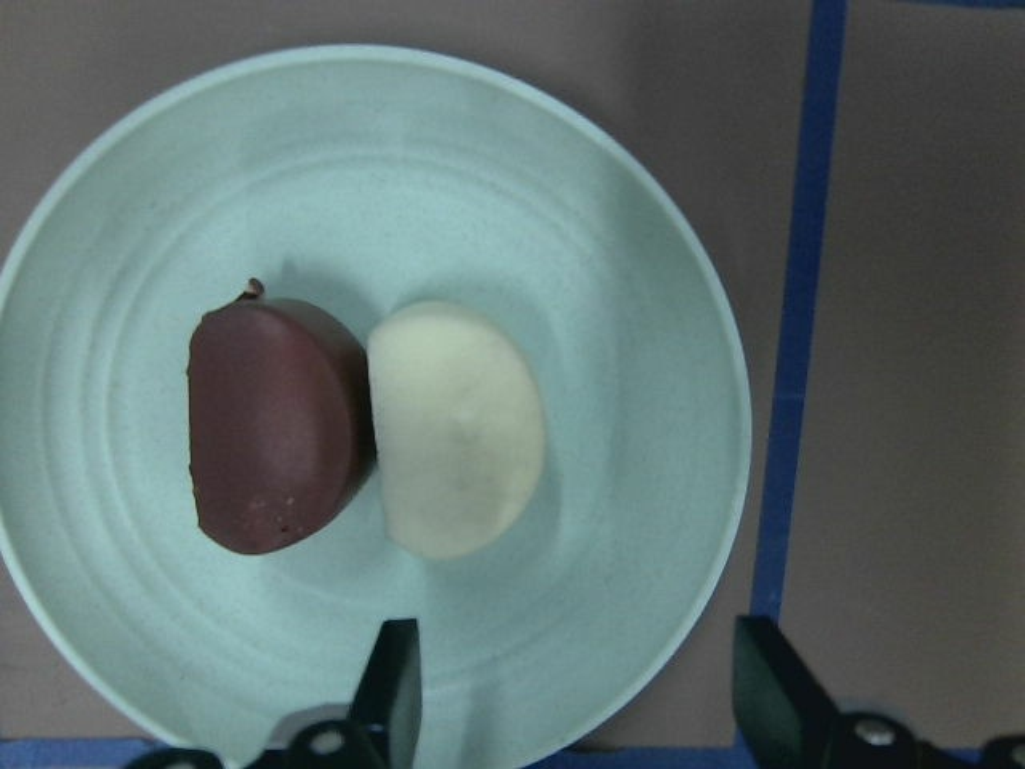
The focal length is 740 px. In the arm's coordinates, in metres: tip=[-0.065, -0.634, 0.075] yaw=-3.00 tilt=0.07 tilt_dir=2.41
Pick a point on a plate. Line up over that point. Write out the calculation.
Plate: pixel (372, 180)
Where the gripper would land: (549, 547)
Error right in the image: about -0.047 m
Error up in the image: about 0.107 m
Image right, in the arm's axes = (cos(yaw), sin(yaw)) = (cos(-3.00), sin(-3.00)) = (-0.990, -0.141)
Image up, in the arm's axes = (-sin(yaw), cos(yaw)) = (0.141, -0.990)
Move = error right * image right + error up * image up = -0.047 * (-0.990, -0.141) + 0.107 * (0.141, -0.990) = (0.062, -0.099) m
New position = tip + move = (-0.065, -0.634) + (0.062, -0.099) = (-0.003, -0.733) m
Distance to move = sqrt(0.062^2 + (-0.099)^2) = 0.117 m
Lined up before moving (within 0.02 m)? 0.117 >= 0.02, so no
